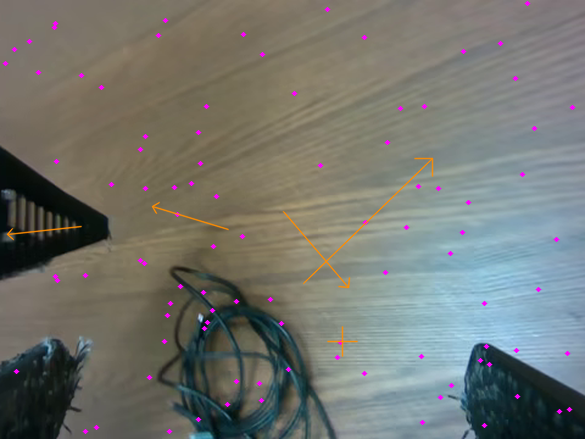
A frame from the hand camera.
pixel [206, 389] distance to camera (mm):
392
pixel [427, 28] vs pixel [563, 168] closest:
pixel [563, 168]
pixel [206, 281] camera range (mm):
434
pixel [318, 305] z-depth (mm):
367
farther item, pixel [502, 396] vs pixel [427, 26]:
pixel [427, 26]
